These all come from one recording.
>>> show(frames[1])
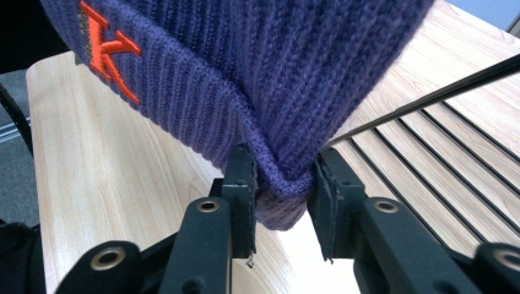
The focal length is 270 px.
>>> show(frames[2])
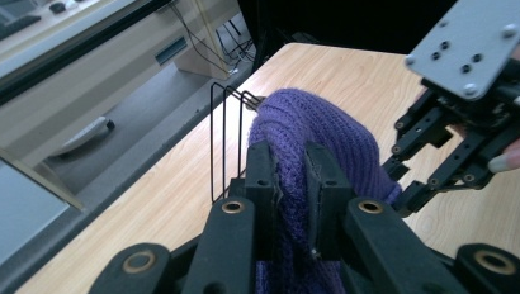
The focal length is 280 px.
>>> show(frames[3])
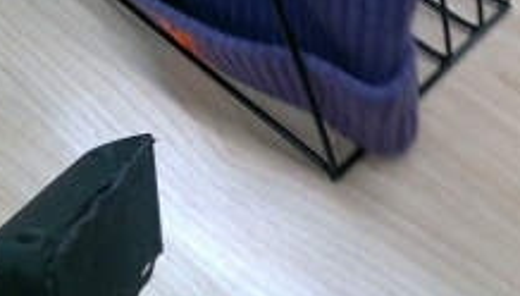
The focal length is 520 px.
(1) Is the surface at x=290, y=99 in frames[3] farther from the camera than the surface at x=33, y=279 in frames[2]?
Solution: no
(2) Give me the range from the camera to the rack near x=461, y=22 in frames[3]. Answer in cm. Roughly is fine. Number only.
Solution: 28
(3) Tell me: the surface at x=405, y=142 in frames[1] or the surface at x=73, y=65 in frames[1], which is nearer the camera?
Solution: surface at x=405, y=142 in frames[1]
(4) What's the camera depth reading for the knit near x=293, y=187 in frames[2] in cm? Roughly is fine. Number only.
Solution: 9
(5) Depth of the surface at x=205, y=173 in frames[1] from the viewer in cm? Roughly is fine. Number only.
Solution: 26
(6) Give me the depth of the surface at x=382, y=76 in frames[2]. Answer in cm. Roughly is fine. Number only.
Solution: 56
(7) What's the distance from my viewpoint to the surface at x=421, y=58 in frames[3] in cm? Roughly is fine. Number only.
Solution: 27
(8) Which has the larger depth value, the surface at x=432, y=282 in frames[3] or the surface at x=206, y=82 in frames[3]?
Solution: surface at x=206, y=82 in frames[3]
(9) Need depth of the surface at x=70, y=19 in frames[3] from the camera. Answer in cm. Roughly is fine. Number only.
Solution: 29
